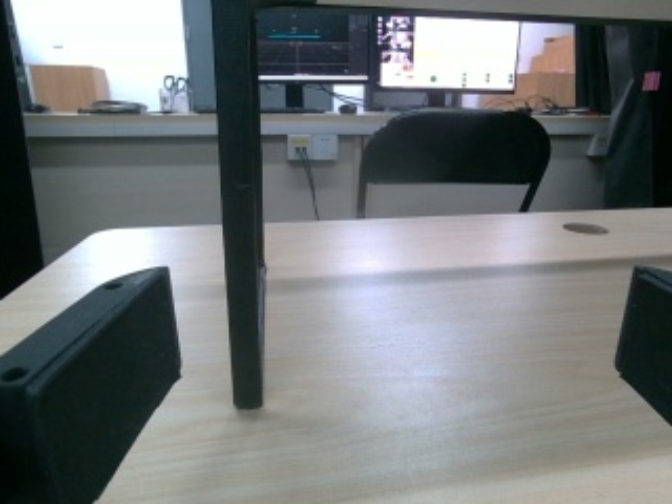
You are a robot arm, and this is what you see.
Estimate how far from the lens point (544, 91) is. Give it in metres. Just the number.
2.104
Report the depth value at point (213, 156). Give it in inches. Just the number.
59.4
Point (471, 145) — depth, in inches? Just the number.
40.9
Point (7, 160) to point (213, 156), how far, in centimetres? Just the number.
55.3
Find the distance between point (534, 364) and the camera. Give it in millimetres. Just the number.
251
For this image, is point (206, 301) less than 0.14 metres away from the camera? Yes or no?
no
